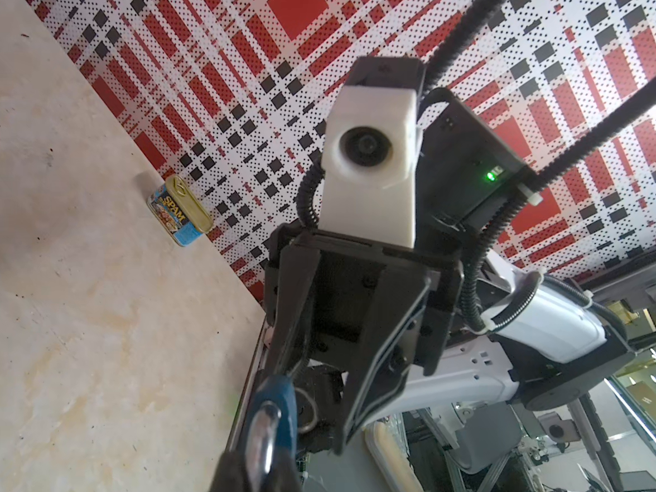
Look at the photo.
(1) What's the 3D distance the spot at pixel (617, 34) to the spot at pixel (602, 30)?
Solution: 2.1 cm
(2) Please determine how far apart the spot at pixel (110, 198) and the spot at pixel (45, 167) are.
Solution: 9.2 cm
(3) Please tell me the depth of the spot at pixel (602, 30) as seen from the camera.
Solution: 62.1 cm
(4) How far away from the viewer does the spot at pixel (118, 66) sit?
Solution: 62.1 cm
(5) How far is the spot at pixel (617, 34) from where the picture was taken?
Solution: 62.3 cm
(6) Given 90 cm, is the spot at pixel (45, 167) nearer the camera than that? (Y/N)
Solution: Y
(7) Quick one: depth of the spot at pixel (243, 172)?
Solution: 69.6 cm
